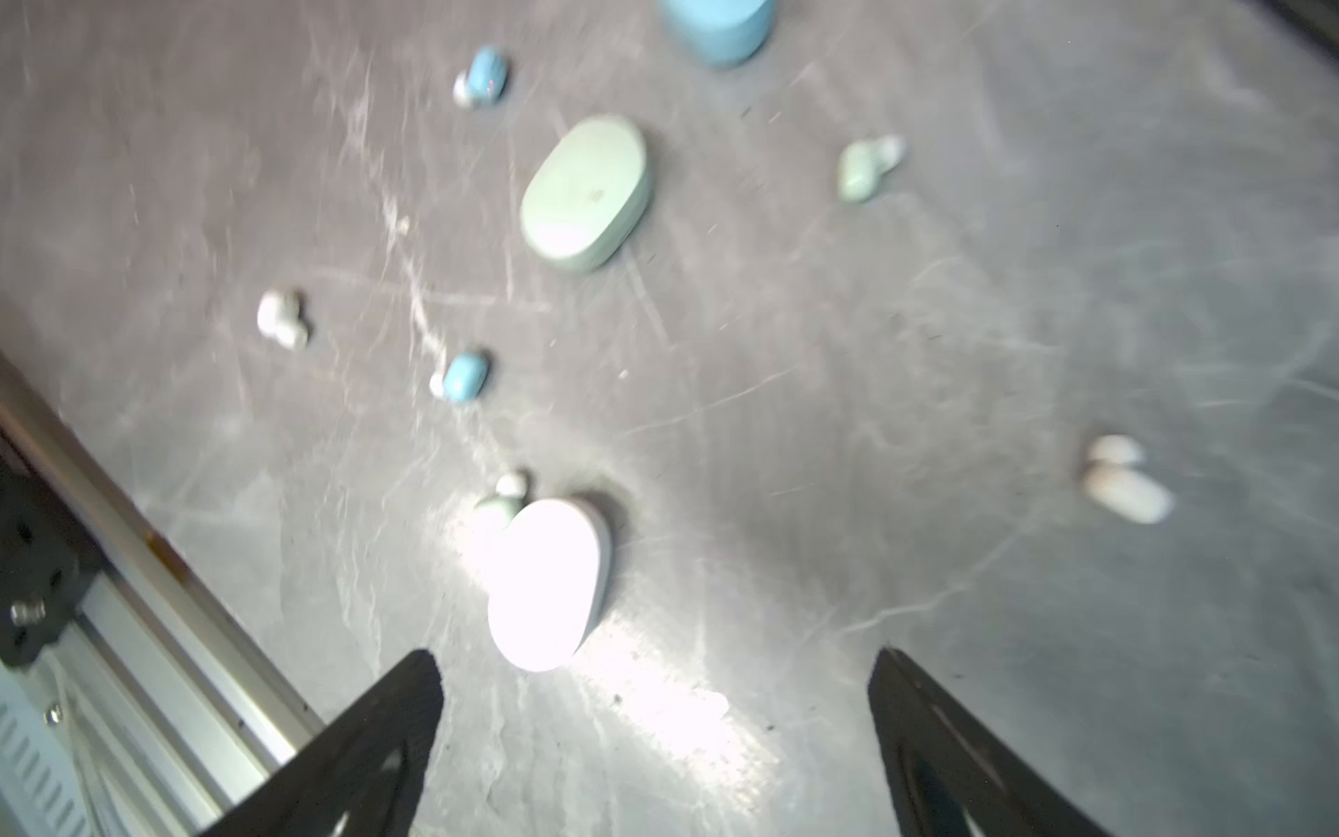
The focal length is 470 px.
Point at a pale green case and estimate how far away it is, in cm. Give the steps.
Pixel: (583, 204)
Endpoints: (541, 256), (638, 129)
Size in the image = √((638 - 541)² + (256 - 129)²) = 160 px
Physical size ≈ 6.2 cm
Depth = focal length × physical size / size in the image = 470 × 6.2 / 160 = 18.2 cm
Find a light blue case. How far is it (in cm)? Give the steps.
Pixel: (722, 30)
Endpoints: (674, 33), (768, 33)
Size in the image = 768 - 674 = 94 px
Physical size ≈ 4.0 cm
Depth = focal length × physical size / size in the image = 470 × 4.0 / 94 = 20.0 cm
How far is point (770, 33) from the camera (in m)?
0.208
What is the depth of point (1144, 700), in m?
0.156
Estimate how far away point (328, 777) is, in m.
0.064
